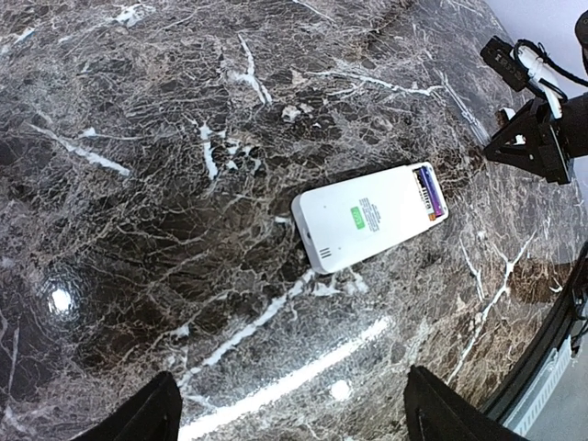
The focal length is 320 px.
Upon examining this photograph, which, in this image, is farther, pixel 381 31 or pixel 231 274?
pixel 381 31

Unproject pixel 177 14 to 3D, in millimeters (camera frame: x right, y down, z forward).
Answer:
(-89, -170, 210)

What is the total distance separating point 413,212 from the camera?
22.9 centimetres

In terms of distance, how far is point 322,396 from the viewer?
0.633 ft

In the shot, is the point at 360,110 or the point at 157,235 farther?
the point at 360,110

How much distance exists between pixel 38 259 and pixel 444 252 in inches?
12.16

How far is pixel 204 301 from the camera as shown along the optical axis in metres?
0.180

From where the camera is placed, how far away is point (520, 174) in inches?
13.48

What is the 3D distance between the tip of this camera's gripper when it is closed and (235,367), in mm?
99

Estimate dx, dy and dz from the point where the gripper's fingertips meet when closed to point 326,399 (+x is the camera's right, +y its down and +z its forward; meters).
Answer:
(0.025, 0.069, 0.101)

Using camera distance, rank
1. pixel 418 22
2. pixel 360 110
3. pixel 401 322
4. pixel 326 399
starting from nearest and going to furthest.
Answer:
pixel 326 399, pixel 401 322, pixel 360 110, pixel 418 22

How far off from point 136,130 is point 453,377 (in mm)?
325

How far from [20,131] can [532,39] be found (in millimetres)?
844

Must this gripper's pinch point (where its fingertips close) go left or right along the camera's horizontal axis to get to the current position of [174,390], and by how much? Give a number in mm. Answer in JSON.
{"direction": "left", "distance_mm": 40}

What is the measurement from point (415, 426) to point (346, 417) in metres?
0.138

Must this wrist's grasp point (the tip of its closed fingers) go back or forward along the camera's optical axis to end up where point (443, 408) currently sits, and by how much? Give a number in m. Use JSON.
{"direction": "back", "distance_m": 0.028}

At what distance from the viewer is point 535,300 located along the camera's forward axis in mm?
308

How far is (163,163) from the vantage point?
0.612 feet

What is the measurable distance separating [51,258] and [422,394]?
19.6 centimetres

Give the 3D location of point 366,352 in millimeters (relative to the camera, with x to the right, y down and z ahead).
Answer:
(58, 95, 211)

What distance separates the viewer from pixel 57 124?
0.164 metres

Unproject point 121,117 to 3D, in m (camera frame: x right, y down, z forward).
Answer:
(-0.109, -0.069, 0.181)

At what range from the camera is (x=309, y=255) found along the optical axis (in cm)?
20.2

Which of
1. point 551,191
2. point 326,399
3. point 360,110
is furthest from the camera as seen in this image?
point 551,191

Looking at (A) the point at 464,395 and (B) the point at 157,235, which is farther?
(A) the point at 464,395

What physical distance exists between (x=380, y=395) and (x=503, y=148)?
0.939 ft

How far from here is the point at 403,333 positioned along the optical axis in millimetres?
225
